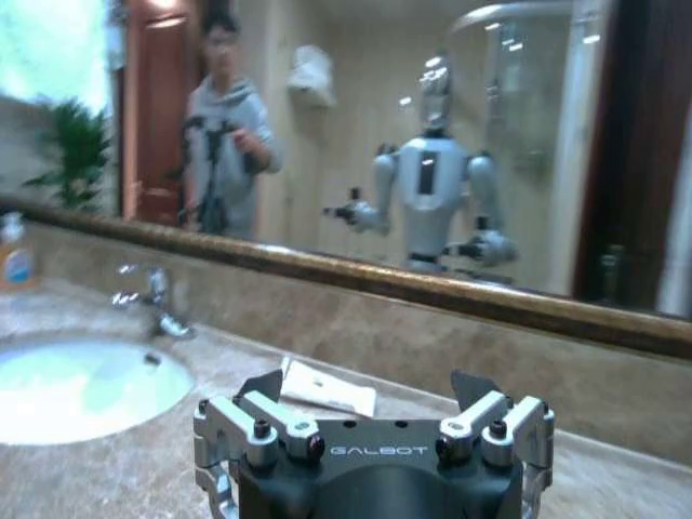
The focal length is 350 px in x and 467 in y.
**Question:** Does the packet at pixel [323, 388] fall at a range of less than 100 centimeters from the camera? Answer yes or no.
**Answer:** yes

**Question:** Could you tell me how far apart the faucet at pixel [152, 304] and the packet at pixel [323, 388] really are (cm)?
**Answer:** 42.9 centimeters

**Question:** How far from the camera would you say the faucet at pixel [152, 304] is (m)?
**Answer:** 0.774 meters

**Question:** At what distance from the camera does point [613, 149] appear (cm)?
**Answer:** 137.7 centimeters

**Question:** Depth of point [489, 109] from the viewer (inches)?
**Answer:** 92.3 inches

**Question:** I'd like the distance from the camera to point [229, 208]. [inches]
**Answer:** 66.5 inches

